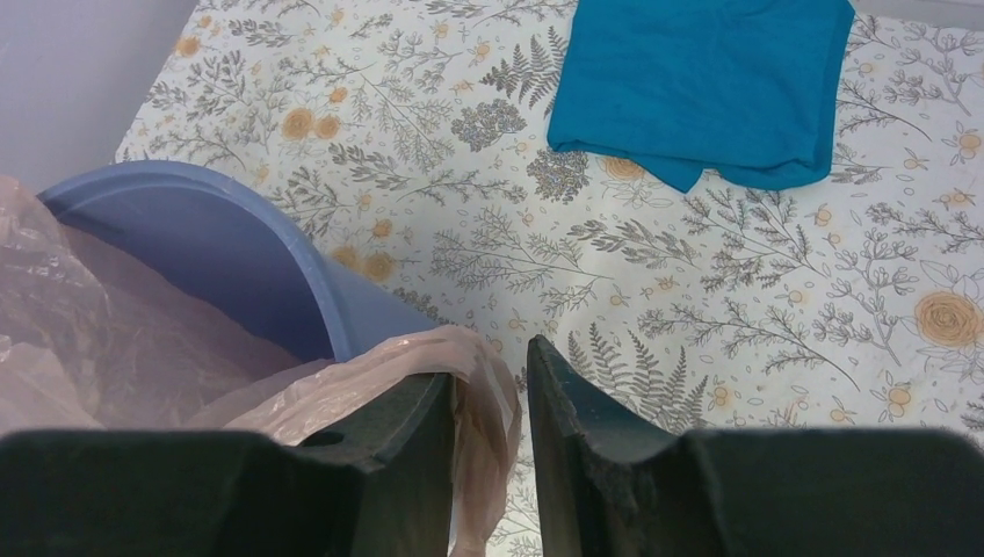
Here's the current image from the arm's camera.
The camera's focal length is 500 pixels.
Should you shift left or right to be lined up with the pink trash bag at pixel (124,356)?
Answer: left
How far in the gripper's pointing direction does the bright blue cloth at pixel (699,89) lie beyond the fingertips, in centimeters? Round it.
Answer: 32 cm
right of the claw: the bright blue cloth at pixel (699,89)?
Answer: yes
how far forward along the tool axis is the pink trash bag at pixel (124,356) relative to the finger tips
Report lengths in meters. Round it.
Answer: 0.05 m
